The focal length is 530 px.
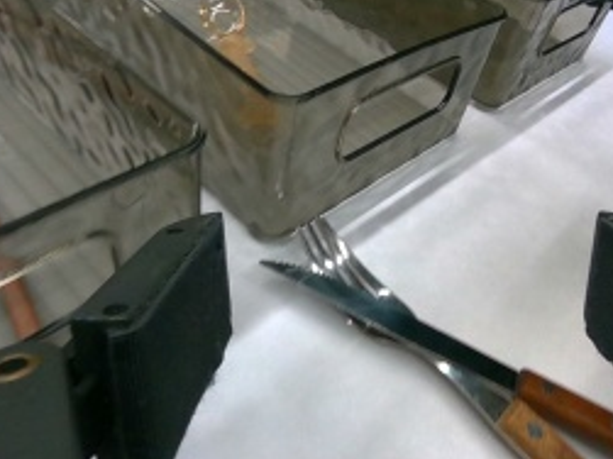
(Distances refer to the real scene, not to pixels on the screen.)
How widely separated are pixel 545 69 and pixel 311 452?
29.9cm

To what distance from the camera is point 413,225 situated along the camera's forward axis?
25.2 centimetres

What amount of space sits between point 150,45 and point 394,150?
4.65 inches

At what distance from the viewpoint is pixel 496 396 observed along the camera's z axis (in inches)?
7.31

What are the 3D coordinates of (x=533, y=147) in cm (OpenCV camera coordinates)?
(13.9, -5.0, 30.8)

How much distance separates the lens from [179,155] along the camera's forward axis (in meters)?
0.15

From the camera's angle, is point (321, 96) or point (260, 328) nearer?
point (321, 96)

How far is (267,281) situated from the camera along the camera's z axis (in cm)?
22.1

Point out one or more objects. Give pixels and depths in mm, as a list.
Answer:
- knife blade [387, 313]: 205 mm

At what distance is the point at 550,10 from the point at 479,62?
0.07 metres

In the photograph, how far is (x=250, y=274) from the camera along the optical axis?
223mm

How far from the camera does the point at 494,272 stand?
23.8cm

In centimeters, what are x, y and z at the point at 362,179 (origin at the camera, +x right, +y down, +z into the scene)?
(2.7, -2.4, 25.2)

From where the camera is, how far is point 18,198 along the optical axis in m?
0.23

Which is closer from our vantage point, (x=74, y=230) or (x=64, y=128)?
(x=74, y=230)

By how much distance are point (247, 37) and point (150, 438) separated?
0.31 m

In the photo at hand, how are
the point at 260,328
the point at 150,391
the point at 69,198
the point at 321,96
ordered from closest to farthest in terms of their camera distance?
the point at 150,391 → the point at 69,198 → the point at 321,96 → the point at 260,328

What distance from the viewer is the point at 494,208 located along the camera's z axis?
26.7cm
